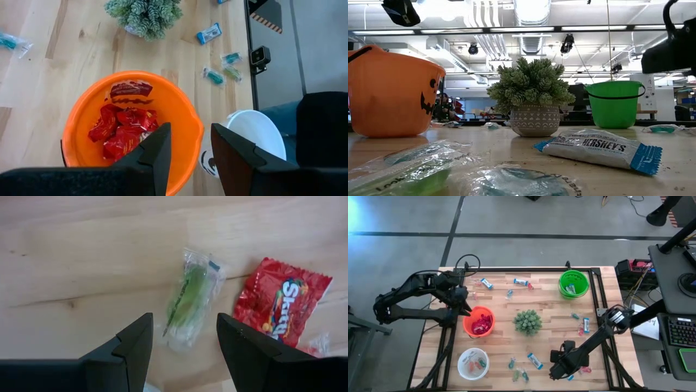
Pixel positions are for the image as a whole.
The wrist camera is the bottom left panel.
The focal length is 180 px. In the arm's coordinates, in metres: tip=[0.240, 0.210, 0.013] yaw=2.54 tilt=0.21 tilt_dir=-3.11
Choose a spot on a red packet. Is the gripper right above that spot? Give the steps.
Red packet: at (280, 307)
Going straight down, the gripper lands at: (184, 314)
Error right in the image: about 0.068 m
Error up in the image: about 0.003 m
Image right, in the arm's axes = (cos(yaw), sin(yaw)) = (cos(2.54), sin(2.54)) = (-0.824, 0.566)
Image up, in the arm's axes = (-sin(yaw), cos(yaw)) = (-0.566, -0.824)
Move = error right * image right + error up * image up = 0.068 * (-0.824, 0.566) + 0.003 * (-0.566, -0.824) = (-0.058, 0.036) m
Target = tip + move = (0.240, 0.210) + (-0.058, 0.036) = (0.182, 0.246) m
Distance to move = sqrt((-0.058)^2 + 0.036^2) = 0.068 m
Lined up (within 0.02 m)? 0.068 >= 0.02, so no
